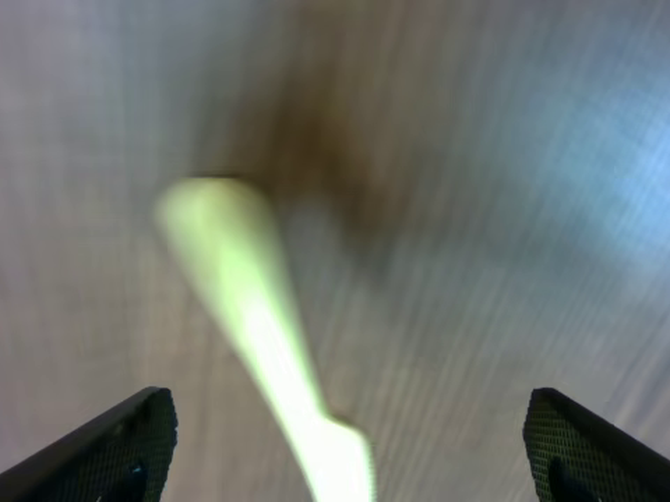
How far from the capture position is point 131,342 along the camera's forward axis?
0.158m

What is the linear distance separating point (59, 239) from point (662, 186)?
17.5cm

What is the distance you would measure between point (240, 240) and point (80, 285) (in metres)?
0.058

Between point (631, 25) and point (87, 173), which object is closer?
point (631, 25)

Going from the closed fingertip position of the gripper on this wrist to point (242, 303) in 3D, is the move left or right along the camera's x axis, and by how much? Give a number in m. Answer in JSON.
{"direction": "left", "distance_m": 0.031}

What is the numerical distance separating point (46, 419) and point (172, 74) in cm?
14.9

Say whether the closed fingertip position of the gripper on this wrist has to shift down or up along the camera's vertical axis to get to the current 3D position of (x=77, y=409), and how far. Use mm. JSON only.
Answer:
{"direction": "down", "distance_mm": 27}

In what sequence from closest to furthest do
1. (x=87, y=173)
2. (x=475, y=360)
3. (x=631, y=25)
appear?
(x=631, y=25)
(x=87, y=173)
(x=475, y=360)

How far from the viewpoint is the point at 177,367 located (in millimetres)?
163

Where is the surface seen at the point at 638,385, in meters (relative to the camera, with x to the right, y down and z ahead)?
(0.105, 0.046, 0.153)

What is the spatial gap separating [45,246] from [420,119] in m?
0.120

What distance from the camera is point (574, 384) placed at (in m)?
0.155

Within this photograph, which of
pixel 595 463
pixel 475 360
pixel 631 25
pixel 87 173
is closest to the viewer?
pixel 595 463

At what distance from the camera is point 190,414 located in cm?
17.4

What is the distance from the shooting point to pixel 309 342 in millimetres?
153

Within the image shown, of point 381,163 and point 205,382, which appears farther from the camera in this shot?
point 205,382

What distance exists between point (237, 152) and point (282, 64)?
26mm

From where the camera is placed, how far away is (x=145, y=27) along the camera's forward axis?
0.360 ft

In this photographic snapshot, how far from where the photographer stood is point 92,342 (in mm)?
160

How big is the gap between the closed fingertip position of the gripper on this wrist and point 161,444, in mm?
36

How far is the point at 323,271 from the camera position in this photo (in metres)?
0.139

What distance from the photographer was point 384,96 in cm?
11.4

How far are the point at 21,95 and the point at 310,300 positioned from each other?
0.320ft

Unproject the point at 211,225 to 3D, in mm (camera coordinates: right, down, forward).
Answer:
(-36, -8, 134)

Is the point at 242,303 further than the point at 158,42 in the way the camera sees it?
Yes

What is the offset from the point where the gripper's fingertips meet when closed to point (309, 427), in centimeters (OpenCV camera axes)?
(-1.1, 3.3, 7.8)

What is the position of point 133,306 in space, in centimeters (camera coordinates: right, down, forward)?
(-6.7, 1.8, 15.1)
